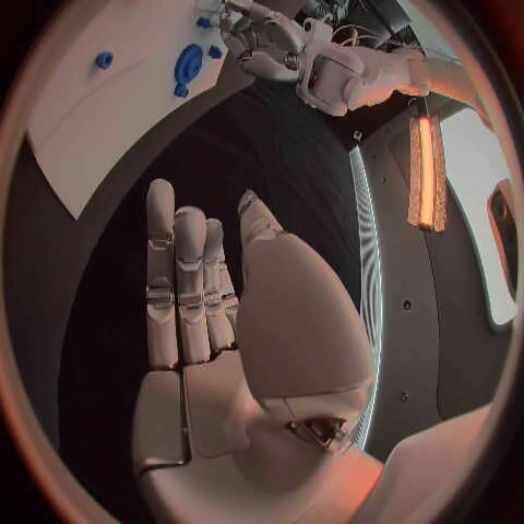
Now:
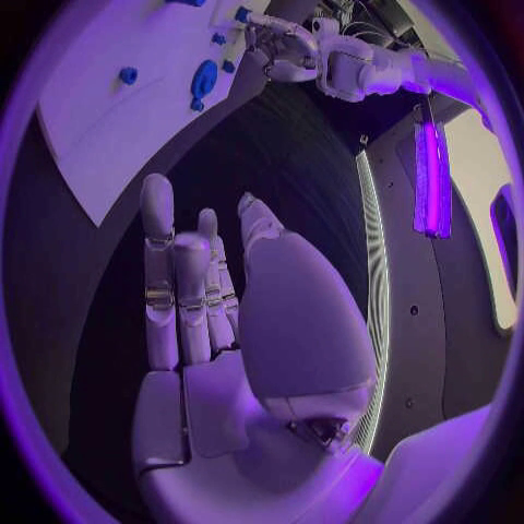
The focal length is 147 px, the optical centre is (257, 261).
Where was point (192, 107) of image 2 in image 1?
[176, 93]
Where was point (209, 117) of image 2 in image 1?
[194, 105]
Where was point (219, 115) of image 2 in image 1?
[207, 104]
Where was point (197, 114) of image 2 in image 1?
[181, 100]
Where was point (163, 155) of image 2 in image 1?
[145, 144]
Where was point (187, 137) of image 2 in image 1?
[171, 125]
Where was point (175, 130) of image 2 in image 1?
[157, 117]
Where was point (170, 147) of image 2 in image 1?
[153, 136]
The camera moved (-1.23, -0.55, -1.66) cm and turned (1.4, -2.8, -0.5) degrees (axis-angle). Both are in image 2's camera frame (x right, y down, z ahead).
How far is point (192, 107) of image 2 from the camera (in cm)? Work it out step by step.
Match in image 1: (176, 93)
Lens distortion: too large to triangulate
Estimated depth ≈ 19.5 cm
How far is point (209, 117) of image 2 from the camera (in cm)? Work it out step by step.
Match in image 1: (194, 105)
Lens distortion: too large to triangulate
Estimated depth ≈ 30.2 cm
